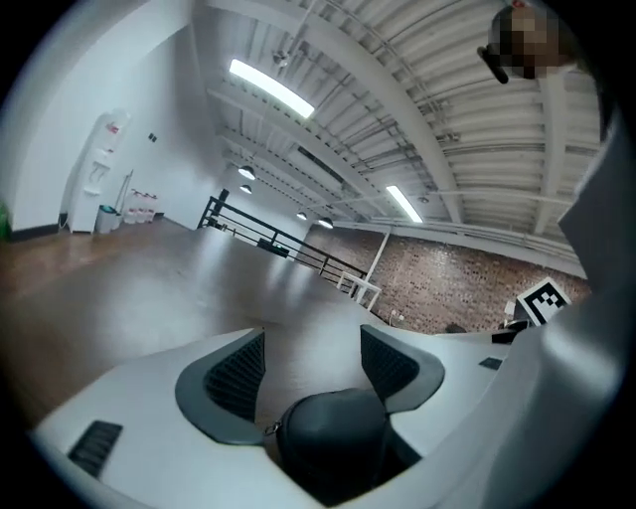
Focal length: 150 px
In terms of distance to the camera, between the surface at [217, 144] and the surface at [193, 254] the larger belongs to the surface at [217, 144].
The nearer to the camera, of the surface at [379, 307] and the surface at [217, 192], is the surface at [379, 307].
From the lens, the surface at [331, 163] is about 9.7 ft away.
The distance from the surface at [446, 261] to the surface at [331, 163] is 11.1 ft.
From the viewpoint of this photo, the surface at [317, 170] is 11.0 ft away.
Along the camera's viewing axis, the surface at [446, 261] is 8.9 ft out.
